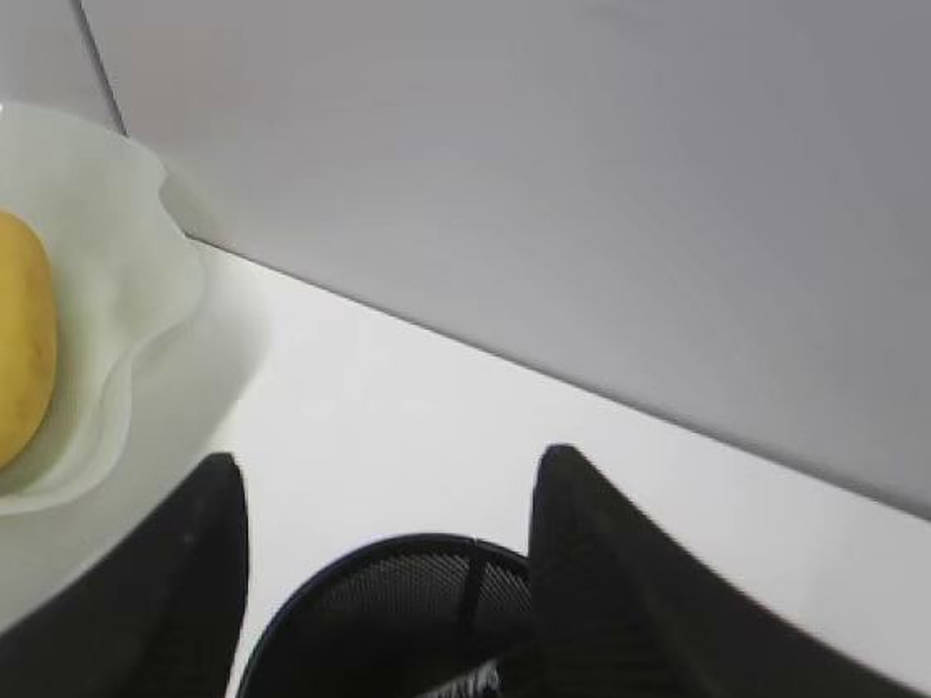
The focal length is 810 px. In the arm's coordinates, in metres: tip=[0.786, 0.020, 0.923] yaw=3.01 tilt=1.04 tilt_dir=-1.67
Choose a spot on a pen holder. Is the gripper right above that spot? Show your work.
Pen holder: at (400, 657)
Where the gripper would land: (405, 648)
Offset right in the picture ≈ -0.001 m
Offset up in the picture ≈ -0.002 m
Picture right, in the arm's axes = (cos(yaw), sin(yaw)) = (cos(3.01), sin(3.01)) = (-0.991, 0.131)
Picture up, in the arm's axes = (-sin(yaw), cos(yaw)) = (-0.131, -0.991)
Move = offset right · picture right + offset up · picture up = -0.001 · (-0.991, 0.131) + (-0.002) · (-0.131, -0.991) = (0.001, 0.002) m
Goal = tip + move = (0.786, 0.020) + (0.001, 0.002) = (0.787, 0.022) m
Length of the move = √(0.001² + 0.002²) = 0.002 m
Lined up (within 0.02 m)? 0.002 < 0.02, so yes
